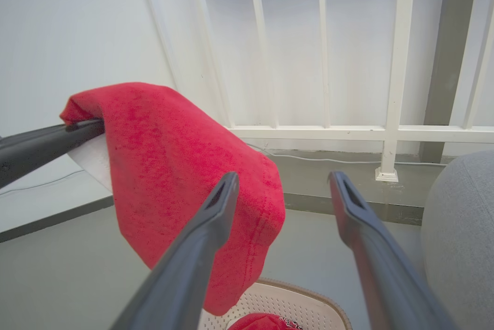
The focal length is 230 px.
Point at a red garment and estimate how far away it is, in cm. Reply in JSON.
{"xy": [175, 150], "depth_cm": 14.9}
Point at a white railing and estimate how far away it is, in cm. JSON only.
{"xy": [395, 132], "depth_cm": 70.8}
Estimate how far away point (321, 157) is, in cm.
99.8
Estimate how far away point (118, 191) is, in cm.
16.0
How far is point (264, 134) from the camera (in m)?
0.872
